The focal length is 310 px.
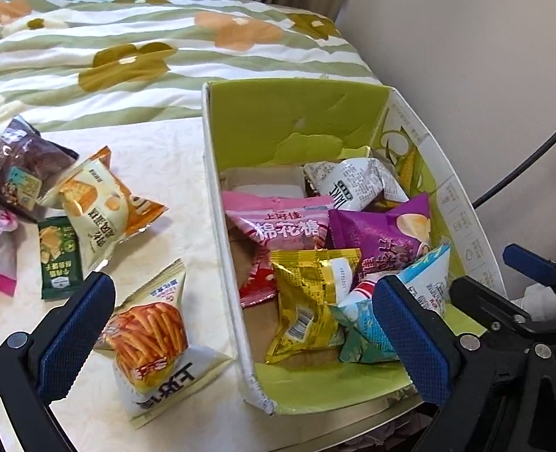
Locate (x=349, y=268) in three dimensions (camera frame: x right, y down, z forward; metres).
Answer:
(0.065, 0.039, 0.271)

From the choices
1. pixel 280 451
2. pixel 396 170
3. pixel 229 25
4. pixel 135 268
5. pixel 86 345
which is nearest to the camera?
pixel 86 345

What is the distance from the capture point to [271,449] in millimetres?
241

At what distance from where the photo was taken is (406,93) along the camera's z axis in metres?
0.988

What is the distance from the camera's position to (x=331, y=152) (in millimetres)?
420

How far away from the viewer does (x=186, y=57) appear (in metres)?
0.746

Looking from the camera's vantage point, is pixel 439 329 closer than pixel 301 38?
Yes

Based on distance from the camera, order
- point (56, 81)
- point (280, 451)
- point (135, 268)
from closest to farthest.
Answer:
point (280, 451), point (135, 268), point (56, 81)

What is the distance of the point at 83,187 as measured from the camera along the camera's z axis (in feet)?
0.846

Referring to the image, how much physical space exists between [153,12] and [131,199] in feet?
3.016

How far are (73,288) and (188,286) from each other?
12.4 cm

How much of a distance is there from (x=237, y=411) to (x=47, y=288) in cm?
22.7

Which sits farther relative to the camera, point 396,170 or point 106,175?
point 396,170

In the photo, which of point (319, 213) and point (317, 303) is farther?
point (319, 213)

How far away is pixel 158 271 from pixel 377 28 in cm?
124.5

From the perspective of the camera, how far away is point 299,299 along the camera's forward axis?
26.0 cm

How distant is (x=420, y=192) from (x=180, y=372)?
0.321m

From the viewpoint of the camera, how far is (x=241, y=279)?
12.60 inches

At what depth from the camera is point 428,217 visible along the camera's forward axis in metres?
0.303

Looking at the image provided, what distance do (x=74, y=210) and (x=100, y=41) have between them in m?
0.774

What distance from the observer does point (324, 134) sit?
39.9 centimetres

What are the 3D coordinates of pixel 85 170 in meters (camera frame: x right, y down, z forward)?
(-0.198, -0.053, 0.267)

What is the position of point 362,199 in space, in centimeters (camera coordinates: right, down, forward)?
(9.2, -2.7, 32.4)
